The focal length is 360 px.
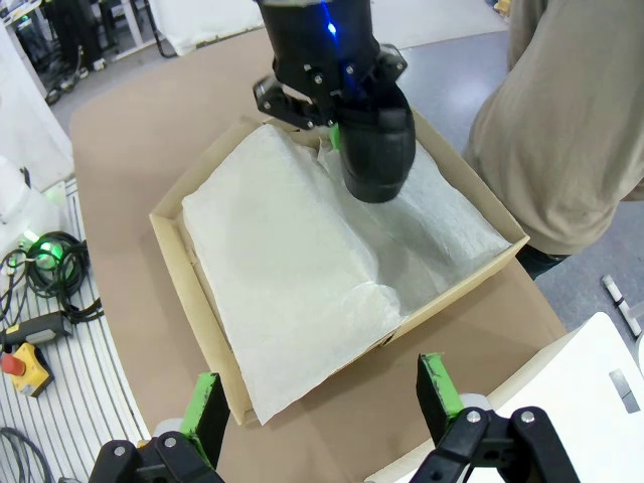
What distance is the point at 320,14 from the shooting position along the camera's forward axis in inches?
7.34

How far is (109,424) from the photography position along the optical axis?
0.514 meters

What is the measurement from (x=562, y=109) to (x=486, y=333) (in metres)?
0.353

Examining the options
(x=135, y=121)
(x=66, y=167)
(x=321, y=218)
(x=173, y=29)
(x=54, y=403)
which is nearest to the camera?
(x=321, y=218)

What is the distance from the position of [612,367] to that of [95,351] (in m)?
0.833

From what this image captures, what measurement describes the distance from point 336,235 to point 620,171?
432 mm

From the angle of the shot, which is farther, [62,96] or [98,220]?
[62,96]

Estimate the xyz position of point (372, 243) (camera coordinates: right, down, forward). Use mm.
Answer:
(73, -8, 529)

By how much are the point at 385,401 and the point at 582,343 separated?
25.2 cm

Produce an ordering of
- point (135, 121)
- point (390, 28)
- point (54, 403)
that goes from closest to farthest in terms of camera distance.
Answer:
1. point (54, 403)
2. point (135, 121)
3. point (390, 28)

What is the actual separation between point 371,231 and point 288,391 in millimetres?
269

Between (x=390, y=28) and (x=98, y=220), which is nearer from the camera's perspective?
(x=98, y=220)

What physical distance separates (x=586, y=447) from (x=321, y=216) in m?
0.456

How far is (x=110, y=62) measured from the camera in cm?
233.6

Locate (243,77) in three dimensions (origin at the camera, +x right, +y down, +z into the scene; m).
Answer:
(-0.171, -0.366, 0.714)

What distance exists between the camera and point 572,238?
0.579m

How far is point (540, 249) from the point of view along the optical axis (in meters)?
0.651

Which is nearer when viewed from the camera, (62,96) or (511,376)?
(511,376)

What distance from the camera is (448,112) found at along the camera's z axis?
203.6cm

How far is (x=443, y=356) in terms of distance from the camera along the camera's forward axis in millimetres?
459

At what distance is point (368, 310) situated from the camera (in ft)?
1.214

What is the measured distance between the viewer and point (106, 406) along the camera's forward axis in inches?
20.88

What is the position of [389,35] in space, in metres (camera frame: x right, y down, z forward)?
(0.517, -1.636, 2.448)
